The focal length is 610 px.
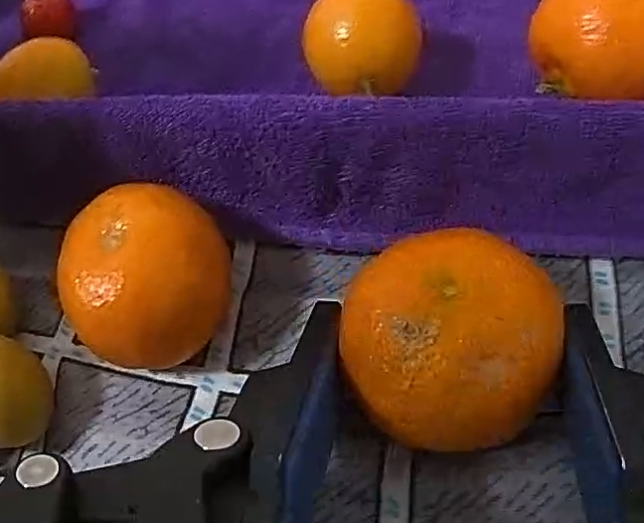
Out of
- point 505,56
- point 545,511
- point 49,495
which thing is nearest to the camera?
point 49,495

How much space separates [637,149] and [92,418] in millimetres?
130

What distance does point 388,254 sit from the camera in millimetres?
111

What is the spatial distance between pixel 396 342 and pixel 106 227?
0.06 meters

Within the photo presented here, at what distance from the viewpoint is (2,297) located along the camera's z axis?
13.6 centimetres

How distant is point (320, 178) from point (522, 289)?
49 millimetres

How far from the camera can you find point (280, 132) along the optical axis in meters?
0.12

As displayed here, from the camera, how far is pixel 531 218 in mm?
124

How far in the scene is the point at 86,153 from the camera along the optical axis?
0.14 m

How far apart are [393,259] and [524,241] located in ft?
0.12

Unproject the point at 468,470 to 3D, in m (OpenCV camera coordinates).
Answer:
(0.026, 0.041, 0.110)

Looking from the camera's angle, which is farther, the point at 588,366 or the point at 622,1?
the point at 622,1

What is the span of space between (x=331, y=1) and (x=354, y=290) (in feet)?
0.26

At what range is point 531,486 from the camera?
10.5 cm

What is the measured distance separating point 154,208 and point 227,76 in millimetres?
69

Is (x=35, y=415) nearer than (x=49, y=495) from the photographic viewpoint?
No

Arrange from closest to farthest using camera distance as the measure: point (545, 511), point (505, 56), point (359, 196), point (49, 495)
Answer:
point (49, 495), point (545, 511), point (359, 196), point (505, 56)

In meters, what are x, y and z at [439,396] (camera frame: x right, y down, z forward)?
(0.018, 0.022, 0.096)

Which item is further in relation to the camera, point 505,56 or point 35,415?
point 505,56

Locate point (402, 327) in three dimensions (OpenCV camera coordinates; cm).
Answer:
(1.3, 1.1, 9.9)

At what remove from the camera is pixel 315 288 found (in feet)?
0.46

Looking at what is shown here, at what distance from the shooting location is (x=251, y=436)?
0.09 metres

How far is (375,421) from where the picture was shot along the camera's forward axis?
10.6cm
